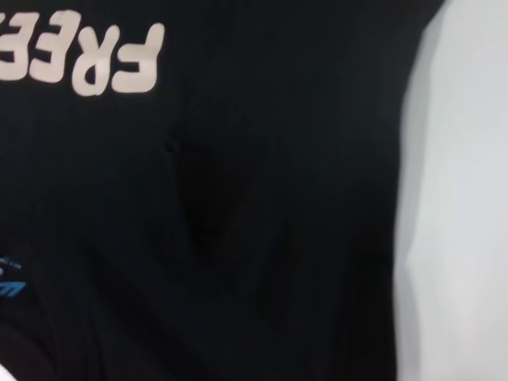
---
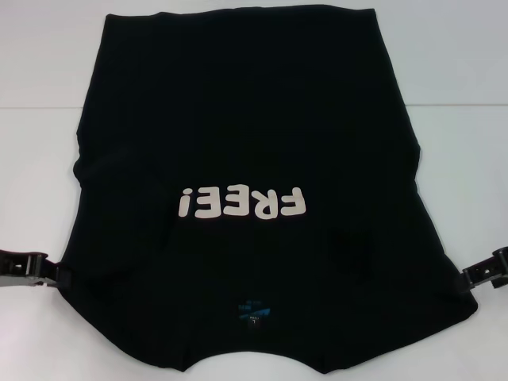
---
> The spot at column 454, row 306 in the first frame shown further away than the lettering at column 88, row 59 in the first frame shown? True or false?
False
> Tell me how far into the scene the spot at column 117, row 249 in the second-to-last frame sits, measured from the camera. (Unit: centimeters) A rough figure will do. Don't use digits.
Twenty-nine centimetres
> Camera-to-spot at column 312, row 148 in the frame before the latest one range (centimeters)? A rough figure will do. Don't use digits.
Twenty-six centimetres
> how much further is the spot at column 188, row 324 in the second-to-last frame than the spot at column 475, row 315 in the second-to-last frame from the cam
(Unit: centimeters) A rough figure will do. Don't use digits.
Five centimetres
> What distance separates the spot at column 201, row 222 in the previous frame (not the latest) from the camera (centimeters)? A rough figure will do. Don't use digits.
Twenty-eight centimetres
